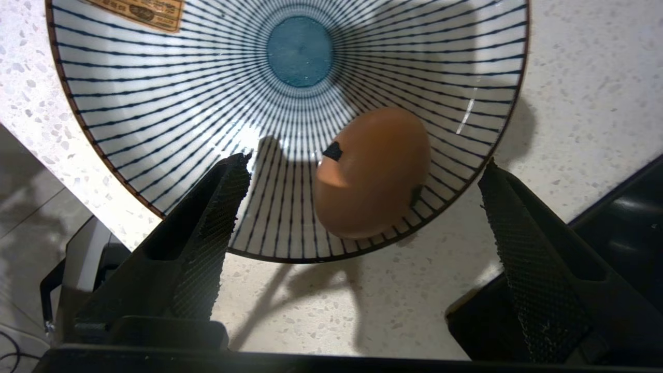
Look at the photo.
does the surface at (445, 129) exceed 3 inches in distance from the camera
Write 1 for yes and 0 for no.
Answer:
1
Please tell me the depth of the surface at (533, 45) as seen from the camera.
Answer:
6.5 inches from the camera.
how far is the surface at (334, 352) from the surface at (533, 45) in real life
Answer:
About 7.7 inches apart.
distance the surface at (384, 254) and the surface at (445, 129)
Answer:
~2.9 inches
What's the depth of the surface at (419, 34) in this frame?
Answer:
It's about 5.8 inches away.
